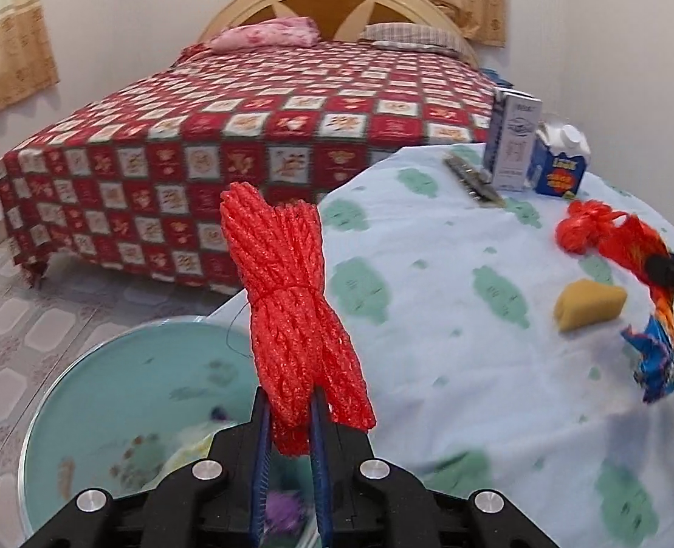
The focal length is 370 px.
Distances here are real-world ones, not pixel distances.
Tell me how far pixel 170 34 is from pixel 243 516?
317.8cm

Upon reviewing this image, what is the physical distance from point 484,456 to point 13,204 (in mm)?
1421

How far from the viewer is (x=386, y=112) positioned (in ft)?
2.256

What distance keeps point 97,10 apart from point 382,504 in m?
3.027

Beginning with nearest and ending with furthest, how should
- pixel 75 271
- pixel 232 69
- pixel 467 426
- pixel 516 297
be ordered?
pixel 467 426 < pixel 516 297 < pixel 75 271 < pixel 232 69

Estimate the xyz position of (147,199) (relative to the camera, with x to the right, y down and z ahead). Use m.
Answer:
(-0.455, -0.190, 0.823)

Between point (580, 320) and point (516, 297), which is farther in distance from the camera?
point (516, 297)

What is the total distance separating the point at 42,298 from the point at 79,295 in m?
0.203

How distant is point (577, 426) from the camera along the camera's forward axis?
0.184 m

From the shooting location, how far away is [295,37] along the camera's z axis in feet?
6.111

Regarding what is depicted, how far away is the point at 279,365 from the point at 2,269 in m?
1.961

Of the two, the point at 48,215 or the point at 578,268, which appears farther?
the point at 48,215

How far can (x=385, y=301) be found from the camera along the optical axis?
10.80 inches

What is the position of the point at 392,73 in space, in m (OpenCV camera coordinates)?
(0.207, -0.688, 1.155)

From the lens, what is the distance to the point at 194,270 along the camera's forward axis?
94.3 cm

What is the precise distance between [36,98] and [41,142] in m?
1.337

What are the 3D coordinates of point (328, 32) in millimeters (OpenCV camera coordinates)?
(-4, -1643, 2172)

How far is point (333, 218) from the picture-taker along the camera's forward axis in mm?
366

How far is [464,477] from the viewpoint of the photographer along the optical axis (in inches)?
6.58

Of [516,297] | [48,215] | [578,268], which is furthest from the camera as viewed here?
[48,215]

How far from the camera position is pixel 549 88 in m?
2.122

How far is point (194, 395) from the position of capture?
0.314 meters

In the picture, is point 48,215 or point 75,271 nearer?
point 48,215
